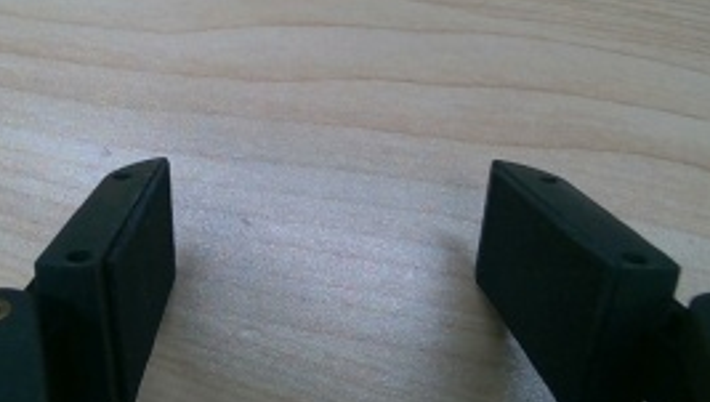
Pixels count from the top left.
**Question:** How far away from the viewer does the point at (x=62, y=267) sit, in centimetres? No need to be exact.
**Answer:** Somewhere near 6 cm.

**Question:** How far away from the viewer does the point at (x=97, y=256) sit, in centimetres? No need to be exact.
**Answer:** Around 6 cm.

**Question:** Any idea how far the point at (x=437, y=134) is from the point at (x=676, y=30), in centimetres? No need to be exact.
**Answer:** approx 7 cm

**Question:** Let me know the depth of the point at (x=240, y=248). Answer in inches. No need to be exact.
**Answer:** The depth is 4 in.

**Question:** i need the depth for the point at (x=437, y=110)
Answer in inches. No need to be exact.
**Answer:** 5 in, roughly.

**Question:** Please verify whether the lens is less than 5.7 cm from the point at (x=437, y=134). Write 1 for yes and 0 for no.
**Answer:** 0

